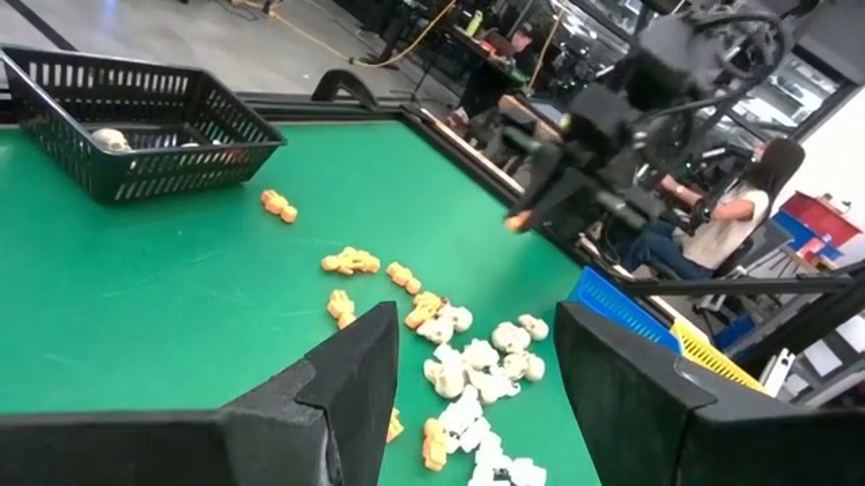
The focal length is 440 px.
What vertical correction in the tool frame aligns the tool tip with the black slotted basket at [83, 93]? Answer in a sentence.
Seen from the wrist camera, the black slotted basket sits off the gripper axis vertically, at 5.2 cm up.
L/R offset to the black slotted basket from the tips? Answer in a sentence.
The horizontal offset in the image from the tool tip to the black slotted basket is 26.4 cm to the left.
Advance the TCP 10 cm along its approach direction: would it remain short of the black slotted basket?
Yes
